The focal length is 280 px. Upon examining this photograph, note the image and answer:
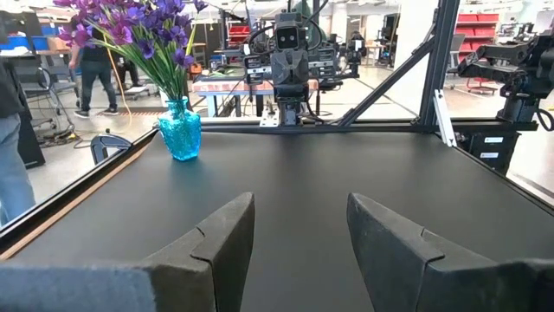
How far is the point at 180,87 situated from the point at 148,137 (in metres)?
0.283

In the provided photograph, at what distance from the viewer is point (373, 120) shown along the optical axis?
83.2cm

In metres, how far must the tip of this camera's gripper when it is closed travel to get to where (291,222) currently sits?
0.305

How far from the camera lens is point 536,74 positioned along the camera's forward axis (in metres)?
0.672

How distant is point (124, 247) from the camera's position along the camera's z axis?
365mm

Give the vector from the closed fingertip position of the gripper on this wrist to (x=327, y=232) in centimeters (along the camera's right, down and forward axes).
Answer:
(5.6, 8.1, 27.1)

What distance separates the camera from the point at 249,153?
65.1 centimetres

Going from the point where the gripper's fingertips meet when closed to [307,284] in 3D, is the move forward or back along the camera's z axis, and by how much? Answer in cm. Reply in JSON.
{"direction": "forward", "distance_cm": 19.2}

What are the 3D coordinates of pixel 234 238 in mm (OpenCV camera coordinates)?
(-11, 20, 72)

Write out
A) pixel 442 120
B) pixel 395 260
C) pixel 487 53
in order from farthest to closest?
1. pixel 487 53
2. pixel 442 120
3. pixel 395 260

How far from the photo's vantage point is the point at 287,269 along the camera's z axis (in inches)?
12.72

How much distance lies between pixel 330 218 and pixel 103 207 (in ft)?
1.200

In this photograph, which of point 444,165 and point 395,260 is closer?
point 395,260

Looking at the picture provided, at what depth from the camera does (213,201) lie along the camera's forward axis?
46.3 centimetres

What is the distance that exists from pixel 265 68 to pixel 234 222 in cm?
54.8

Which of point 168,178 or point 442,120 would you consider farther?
point 442,120

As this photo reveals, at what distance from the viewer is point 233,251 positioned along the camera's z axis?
71mm

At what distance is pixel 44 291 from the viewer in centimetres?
3.5

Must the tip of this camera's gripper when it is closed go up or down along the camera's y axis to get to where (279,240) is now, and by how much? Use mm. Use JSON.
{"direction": "down", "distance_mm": 88}

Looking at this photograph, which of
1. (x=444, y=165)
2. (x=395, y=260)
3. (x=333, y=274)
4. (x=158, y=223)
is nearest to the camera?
(x=395, y=260)

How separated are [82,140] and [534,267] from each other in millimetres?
4602

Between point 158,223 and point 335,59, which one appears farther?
point 335,59

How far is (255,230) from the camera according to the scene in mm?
389

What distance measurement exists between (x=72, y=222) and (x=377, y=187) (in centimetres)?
49.3

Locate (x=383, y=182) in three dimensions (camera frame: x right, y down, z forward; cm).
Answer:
(18.8, 4.2, 50.7)

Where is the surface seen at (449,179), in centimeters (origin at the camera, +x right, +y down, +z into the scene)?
(31.4, 3.8, 51.2)
